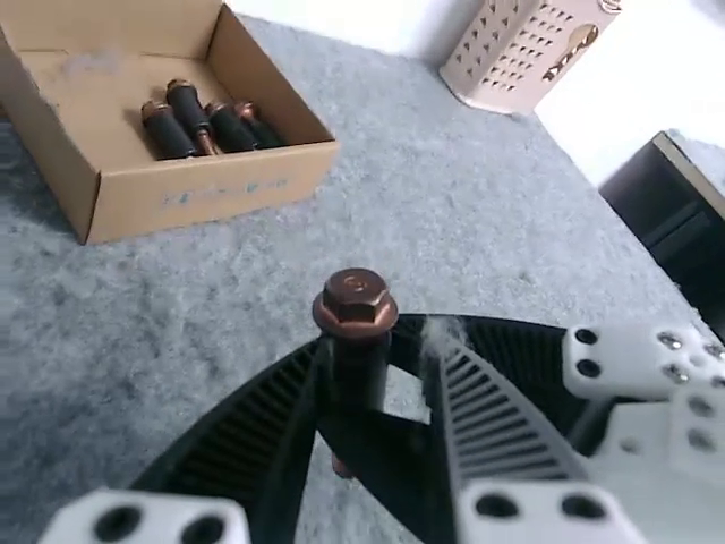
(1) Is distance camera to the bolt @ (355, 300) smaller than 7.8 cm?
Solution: No.
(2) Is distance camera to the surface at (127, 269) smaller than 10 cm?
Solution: No.
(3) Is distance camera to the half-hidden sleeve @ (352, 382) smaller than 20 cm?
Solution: Yes.
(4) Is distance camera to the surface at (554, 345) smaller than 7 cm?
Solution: No.
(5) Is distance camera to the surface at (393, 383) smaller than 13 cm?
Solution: No.
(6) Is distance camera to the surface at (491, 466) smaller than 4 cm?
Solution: No.
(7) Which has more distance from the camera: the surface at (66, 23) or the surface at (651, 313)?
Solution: The surface at (651, 313).
